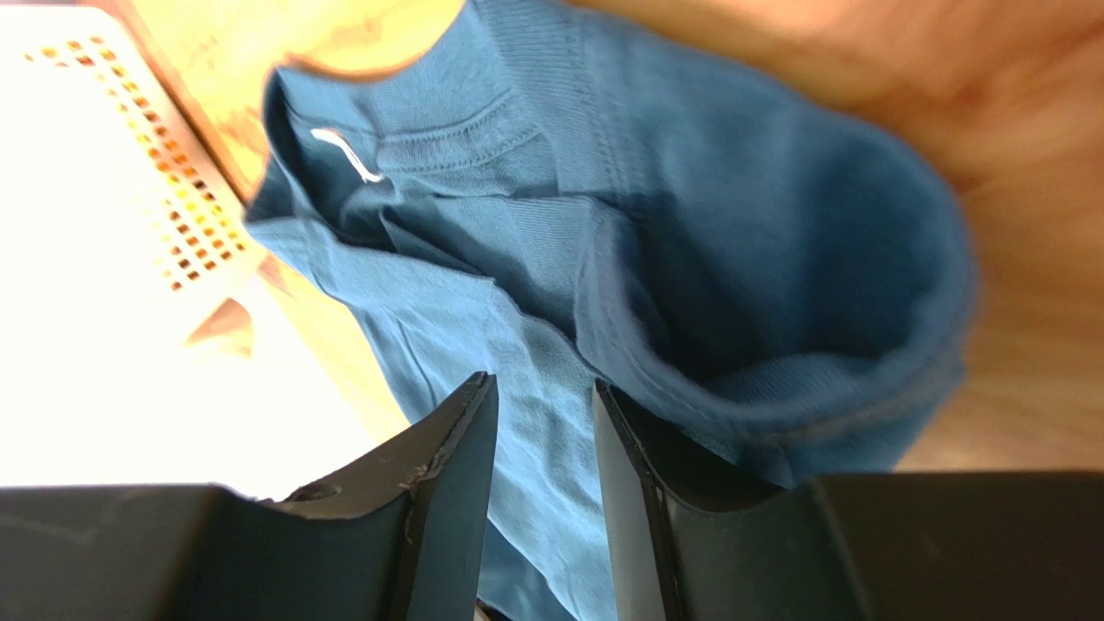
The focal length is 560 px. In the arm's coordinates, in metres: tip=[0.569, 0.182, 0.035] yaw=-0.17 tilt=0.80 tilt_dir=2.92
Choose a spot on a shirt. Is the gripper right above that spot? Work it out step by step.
Shirt: at (727, 233)
Spot straight below the gripper: (542, 372)
Offset right in the image ≈ 0.033 m
Offset up in the image ≈ 0.061 m
Image right, in the arm's axes = (cos(yaw), sin(yaw)) = (cos(-0.17), sin(-0.17)) = (0.986, -0.169)
Image up, in the arm's axes = (-sin(yaw), cos(yaw)) = (0.169, 0.986)
Move = offset right * image right + offset up * image up = 0.033 * (0.986, -0.169) + 0.061 * (0.169, 0.986) = (0.043, 0.055) m
Goal = tip + move = (0.569, 0.182) + (0.043, 0.055) = (0.612, 0.237) m
Length of the move = sqrt(0.043^2 + 0.055^2) = 0.070 m
Lined up (within 0.02 m)? 0.070 >= 0.02, so no
